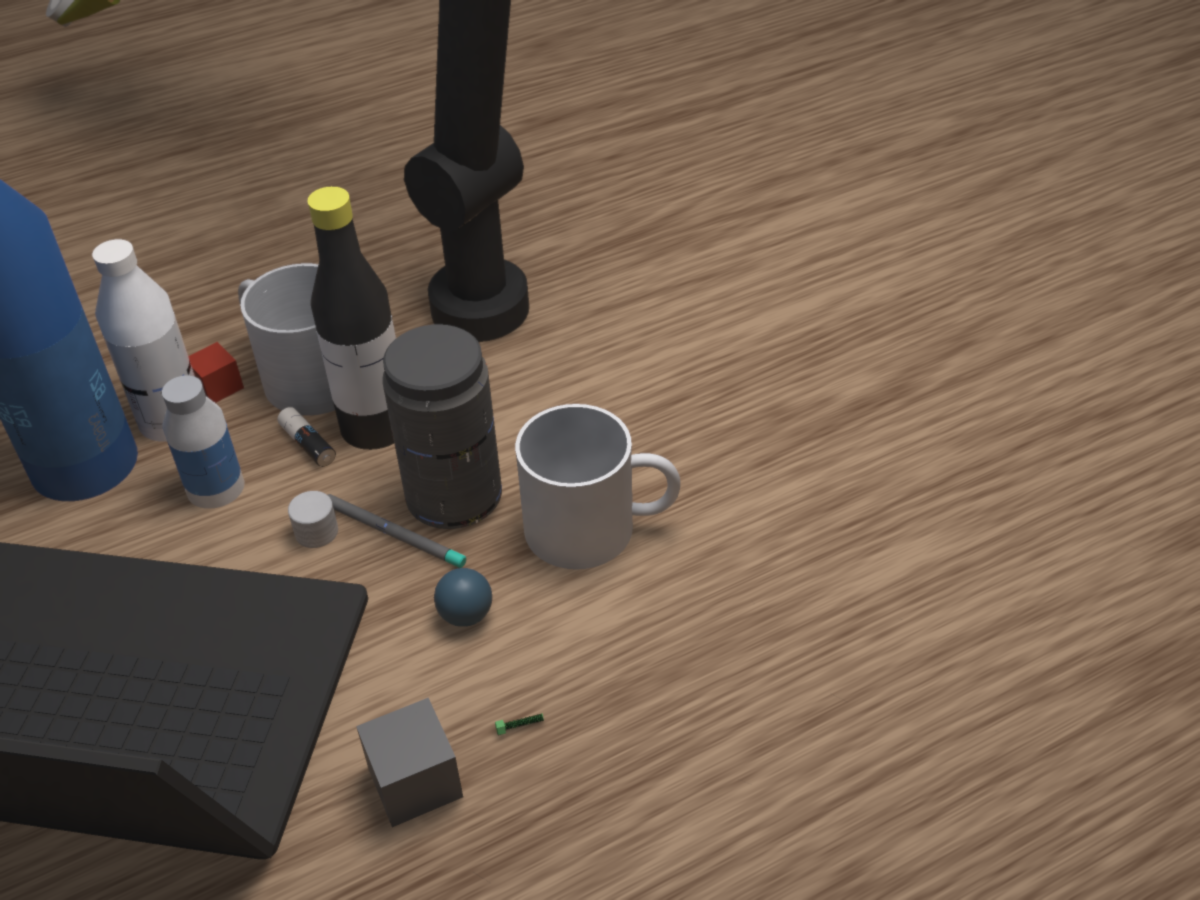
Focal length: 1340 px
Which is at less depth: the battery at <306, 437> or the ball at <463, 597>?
The ball is closest.
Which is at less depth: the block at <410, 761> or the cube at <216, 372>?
The block is closest.
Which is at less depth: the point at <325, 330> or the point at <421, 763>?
The point at <421, 763> is closest.
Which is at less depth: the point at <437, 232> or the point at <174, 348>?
The point at <174, 348> is closest.
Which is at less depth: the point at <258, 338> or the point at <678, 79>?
The point at <258, 338> is closest.
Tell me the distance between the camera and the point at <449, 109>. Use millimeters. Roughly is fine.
The camera is 1053 millimeters from the point at <449, 109>.
